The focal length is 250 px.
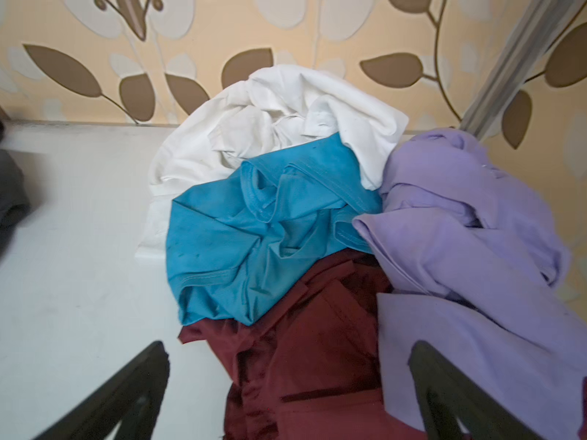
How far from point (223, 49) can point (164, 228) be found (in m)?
0.29

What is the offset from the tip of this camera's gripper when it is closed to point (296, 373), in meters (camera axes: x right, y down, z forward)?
(0.005, 0.064, 0.101)

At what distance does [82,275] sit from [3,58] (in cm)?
42.9

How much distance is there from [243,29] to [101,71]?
0.876ft

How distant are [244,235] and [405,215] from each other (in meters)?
0.16

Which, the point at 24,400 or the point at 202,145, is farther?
the point at 202,145

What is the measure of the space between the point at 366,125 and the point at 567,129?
27.7cm

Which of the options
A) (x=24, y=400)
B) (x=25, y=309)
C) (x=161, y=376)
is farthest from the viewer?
(x=25, y=309)

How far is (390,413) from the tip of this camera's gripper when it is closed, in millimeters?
129

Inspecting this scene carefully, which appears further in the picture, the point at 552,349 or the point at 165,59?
the point at 165,59

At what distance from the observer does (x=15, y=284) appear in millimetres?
285

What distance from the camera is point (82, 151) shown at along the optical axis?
42.0 centimetres

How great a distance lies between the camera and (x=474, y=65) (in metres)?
0.40

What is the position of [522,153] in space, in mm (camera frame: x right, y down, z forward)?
(360, -98, 396)

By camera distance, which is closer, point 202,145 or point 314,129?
point 314,129

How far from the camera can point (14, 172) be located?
36.2 cm

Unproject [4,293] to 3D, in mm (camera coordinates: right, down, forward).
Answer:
(-336, 79, 279)

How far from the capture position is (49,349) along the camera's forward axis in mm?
249

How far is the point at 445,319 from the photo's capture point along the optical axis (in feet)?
0.60

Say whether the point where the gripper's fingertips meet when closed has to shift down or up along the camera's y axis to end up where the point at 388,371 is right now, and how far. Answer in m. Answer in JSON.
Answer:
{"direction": "down", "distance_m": 0.056}

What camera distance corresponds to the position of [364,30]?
1.226ft

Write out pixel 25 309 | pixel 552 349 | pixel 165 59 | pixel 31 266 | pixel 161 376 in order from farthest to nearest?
pixel 165 59
pixel 31 266
pixel 25 309
pixel 552 349
pixel 161 376

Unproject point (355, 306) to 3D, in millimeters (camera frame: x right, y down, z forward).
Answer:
(54, 70, 218)

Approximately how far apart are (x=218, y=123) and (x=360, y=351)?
35.3 centimetres

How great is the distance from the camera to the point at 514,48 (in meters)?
0.37

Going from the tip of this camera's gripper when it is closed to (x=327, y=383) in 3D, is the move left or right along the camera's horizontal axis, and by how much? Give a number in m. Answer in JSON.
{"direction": "right", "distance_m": 0.029}

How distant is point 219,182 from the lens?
0.31 meters
